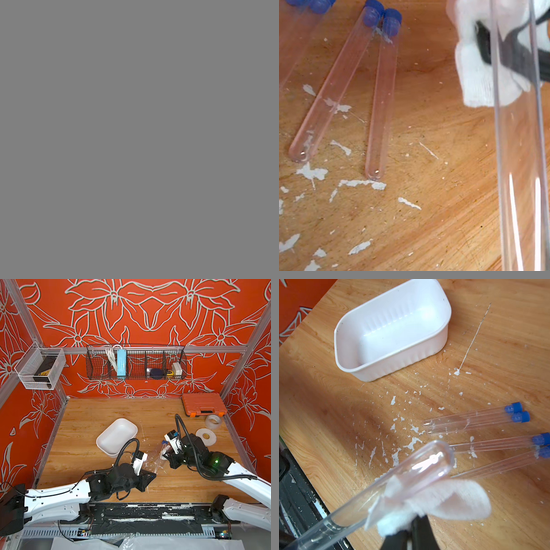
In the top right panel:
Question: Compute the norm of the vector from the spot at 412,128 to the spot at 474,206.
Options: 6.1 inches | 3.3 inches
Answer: 3.3 inches

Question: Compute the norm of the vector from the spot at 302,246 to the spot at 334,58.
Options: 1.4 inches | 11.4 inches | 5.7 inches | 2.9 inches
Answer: 5.7 inches

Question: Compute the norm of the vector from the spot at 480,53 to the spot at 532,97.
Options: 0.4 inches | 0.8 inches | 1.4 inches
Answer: 1.4 inches

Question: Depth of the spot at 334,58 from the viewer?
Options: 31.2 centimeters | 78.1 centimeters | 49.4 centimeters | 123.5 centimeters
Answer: 31.2 centimeters

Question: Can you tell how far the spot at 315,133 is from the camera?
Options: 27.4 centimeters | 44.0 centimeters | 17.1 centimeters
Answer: 27.4 centimeters

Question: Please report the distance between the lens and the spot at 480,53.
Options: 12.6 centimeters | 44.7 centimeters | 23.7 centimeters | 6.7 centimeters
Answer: 12.6 centimeters

